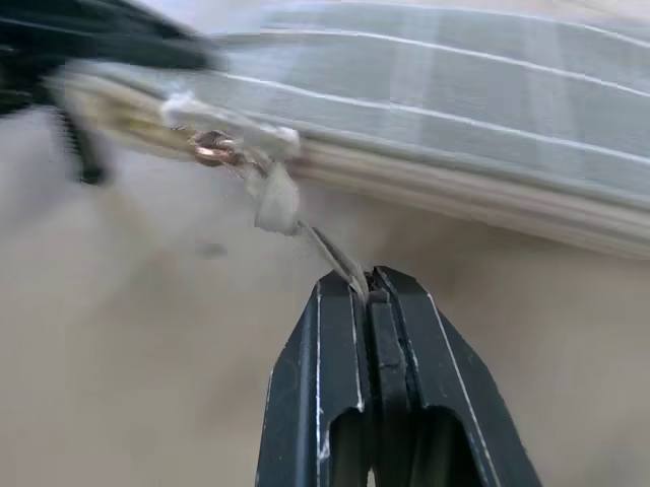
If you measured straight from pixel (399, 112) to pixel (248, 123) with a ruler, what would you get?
1.5 inches
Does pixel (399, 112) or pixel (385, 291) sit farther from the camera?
Pixel (399, 112)
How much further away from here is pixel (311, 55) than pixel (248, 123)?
1.2 inches
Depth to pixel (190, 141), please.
3.6 inches
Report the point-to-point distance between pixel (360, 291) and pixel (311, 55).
3.1 inches
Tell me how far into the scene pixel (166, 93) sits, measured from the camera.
3.8 inches
